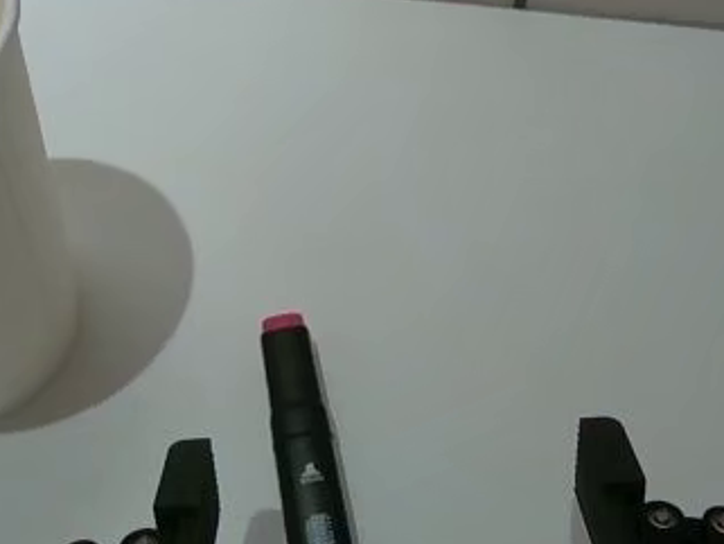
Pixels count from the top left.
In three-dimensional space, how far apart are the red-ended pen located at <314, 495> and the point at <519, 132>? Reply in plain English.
Best guess: 155 millimetres.

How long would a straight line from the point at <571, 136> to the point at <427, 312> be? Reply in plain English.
Somewhere around 90 millimetres.

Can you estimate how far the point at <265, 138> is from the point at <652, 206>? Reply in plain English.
The distance is about 136 millimetres.

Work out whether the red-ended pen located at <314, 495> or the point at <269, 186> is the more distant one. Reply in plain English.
The point at <269, 186> is farther.

